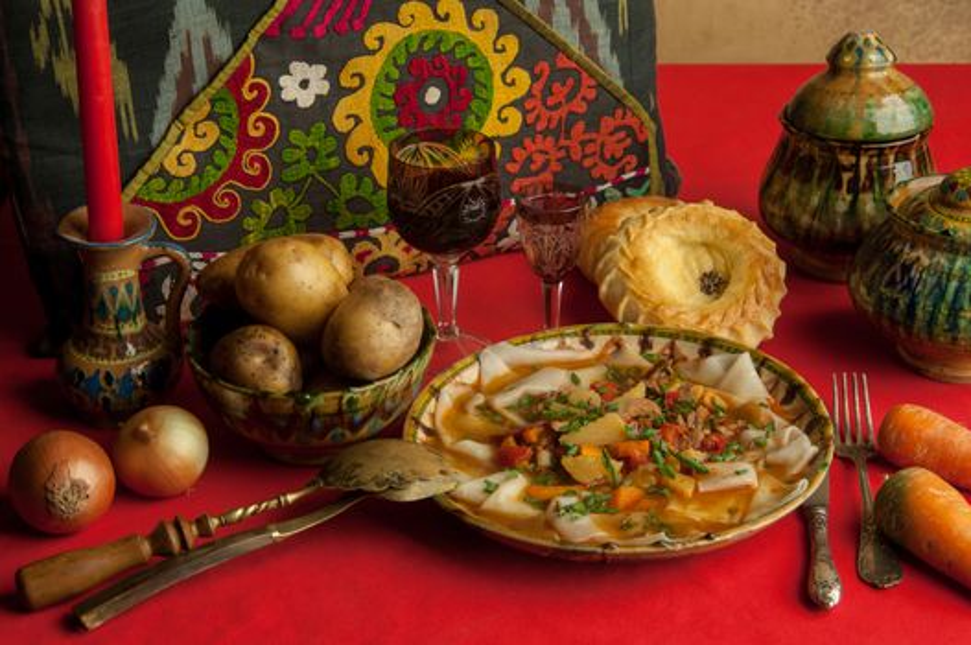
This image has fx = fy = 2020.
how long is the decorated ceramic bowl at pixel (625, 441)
0.3 m.
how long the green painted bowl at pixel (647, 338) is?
0.3 m.
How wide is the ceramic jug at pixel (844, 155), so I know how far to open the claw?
0.1 m.
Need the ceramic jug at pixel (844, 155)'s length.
0.2 m.
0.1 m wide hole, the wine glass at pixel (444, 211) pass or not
Yes.
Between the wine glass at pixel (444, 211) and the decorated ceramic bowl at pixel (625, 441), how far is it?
0.2 m.
